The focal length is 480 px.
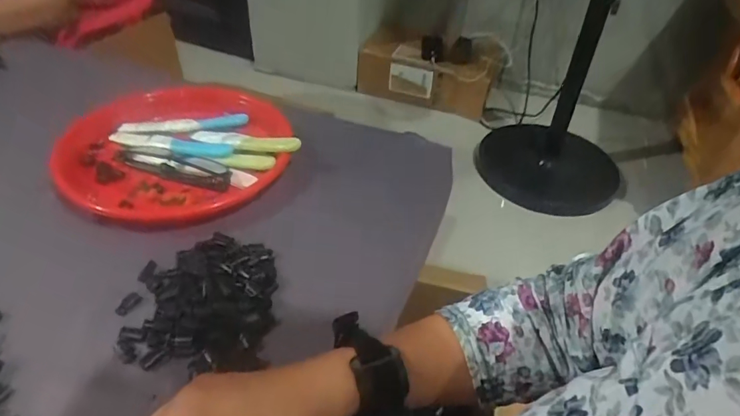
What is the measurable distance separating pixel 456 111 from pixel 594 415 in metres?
1.775

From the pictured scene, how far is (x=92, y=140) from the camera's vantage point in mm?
580

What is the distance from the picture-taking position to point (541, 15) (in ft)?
5.818

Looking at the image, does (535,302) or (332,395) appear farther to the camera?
(535,302)

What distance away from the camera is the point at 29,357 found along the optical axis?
14.41 inches

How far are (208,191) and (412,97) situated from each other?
1.452 metres

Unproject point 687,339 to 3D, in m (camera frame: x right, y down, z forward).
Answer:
(0.134, 0.056, 0.202)

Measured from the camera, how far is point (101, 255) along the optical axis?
0.448 metres

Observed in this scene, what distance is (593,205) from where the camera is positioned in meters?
1.541

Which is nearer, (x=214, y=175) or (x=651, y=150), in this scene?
(x=214, y=175)

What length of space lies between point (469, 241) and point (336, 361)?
3.474 feet

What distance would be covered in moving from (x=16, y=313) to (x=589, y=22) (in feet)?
4.442

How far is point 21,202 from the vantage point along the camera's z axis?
0.475m

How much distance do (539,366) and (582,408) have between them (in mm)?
123

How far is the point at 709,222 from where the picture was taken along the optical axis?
0.807 ft

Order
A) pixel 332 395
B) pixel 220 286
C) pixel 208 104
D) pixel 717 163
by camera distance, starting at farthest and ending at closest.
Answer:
pixel 717 163 > pixel 208 104 > pixel 220 286 > pixel 332 395

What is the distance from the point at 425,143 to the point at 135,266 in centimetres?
39.8

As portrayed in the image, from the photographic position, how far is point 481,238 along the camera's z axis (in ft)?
4.417

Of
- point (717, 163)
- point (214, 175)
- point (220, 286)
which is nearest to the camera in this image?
point (220, 286)

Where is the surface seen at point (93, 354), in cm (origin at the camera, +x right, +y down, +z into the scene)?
(-21.8, 11.5, 37.7)

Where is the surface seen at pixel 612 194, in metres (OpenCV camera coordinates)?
(0.796, -0.045, 1.572)

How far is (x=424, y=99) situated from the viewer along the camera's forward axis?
1.977 m

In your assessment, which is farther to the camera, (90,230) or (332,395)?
(90,230)
